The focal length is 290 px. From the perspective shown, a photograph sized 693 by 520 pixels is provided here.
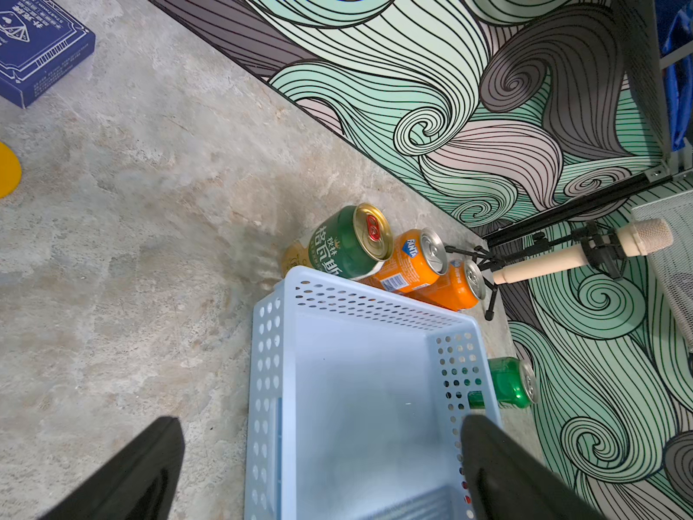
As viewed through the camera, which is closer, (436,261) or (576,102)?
(436,261)

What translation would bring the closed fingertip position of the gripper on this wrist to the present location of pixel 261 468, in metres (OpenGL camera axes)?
(-0.057, -0.096, -0.119)

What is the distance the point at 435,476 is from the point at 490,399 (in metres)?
0.121

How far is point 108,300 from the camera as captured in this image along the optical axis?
20.2 centimetres

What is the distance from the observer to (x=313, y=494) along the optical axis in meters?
0.268

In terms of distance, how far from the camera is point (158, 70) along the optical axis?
29.4cm

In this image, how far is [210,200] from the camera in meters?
0.289

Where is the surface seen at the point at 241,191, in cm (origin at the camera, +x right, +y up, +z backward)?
(-12.0, 7.2, -32.0)

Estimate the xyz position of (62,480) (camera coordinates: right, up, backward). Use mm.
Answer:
(-172, -125, -158)

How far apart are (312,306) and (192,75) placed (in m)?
0.284

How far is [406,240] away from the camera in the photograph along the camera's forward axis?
1.109ft

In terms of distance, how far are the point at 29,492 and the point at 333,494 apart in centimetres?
23.4

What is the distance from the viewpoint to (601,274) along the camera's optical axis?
751 millimetres

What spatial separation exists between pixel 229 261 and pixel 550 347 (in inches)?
32.77

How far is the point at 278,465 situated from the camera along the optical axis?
0.184m

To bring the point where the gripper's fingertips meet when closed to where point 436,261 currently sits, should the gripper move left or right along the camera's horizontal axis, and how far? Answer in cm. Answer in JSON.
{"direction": "right", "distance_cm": 10.9}

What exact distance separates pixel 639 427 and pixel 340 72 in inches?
34.71

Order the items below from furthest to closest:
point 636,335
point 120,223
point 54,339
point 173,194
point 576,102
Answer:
point 636,335 > point 576,102 > point 173,194 > point 120,223 > point 54,339

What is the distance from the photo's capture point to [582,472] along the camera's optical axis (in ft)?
2.278

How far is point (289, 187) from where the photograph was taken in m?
0.379

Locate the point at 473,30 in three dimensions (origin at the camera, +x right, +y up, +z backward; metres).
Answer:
(0.175, 0.300, -0.431)

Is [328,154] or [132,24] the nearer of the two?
[132,24]

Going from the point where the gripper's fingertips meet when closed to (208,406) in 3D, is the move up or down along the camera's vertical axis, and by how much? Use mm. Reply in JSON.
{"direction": "down", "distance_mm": 61}

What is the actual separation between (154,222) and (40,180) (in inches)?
3.03

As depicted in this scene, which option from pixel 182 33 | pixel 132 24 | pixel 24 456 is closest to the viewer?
pixel 24 456

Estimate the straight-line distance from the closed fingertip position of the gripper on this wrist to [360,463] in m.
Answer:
0.273

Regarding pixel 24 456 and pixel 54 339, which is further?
pixel 54 339
